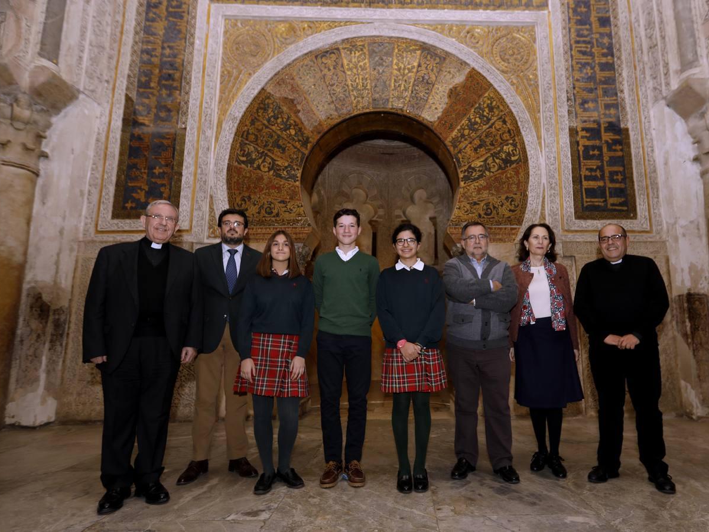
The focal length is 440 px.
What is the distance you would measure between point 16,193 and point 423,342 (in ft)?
14.8

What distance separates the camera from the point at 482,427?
13.7ft

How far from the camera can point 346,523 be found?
2138mm

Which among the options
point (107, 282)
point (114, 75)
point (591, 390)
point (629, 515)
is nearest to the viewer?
point (629, 515)

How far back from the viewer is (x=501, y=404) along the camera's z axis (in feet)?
9.36

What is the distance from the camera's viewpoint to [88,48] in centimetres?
523

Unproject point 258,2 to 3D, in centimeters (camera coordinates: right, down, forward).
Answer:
(-121, -333, 564)

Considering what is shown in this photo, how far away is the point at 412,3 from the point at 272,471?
5.56 m

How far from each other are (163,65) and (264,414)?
15.3 ft

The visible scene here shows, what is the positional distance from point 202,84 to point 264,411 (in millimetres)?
4287

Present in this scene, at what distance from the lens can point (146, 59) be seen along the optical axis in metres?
5.48

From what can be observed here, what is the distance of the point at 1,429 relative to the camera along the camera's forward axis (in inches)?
176

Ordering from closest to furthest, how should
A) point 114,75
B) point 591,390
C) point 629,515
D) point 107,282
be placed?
point 629,515
point 107,282
point 591,390
point 114,75

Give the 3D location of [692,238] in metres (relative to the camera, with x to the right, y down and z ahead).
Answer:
(3.74, -0.30, 4.70)

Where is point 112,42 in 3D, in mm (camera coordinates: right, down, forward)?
(-2908, -2690, 5454)

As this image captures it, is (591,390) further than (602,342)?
Yes

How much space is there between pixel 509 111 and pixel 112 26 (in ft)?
16.1

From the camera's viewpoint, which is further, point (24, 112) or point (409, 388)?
point (24, 112)

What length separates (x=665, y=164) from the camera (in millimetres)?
4944

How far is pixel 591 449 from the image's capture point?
339 centimetres

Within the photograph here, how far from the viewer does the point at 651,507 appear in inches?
88.8

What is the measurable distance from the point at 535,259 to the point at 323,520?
212 centimetres

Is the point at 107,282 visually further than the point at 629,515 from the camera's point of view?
Yes
